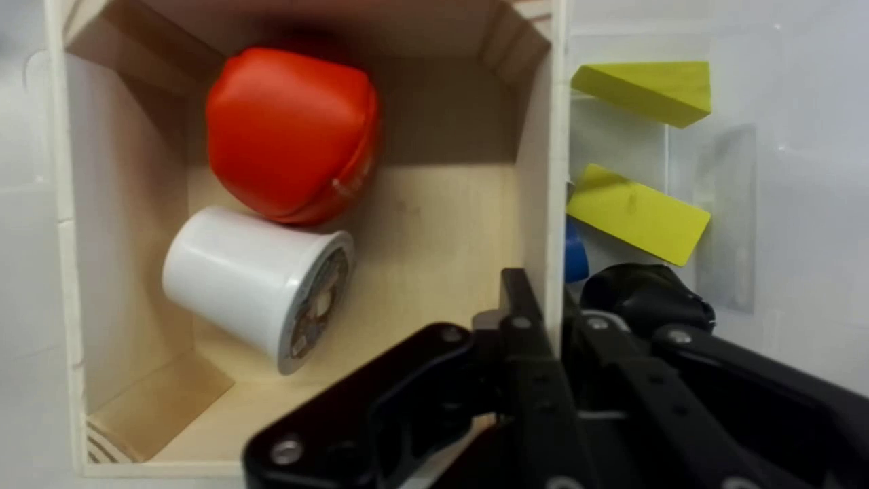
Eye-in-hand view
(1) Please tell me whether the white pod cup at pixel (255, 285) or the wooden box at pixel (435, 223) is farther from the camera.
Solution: wooden box
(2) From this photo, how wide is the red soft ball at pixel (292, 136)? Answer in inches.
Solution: 1.8
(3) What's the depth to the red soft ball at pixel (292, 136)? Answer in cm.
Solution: 13.2
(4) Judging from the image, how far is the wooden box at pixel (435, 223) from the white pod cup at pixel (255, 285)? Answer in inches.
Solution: 2.6
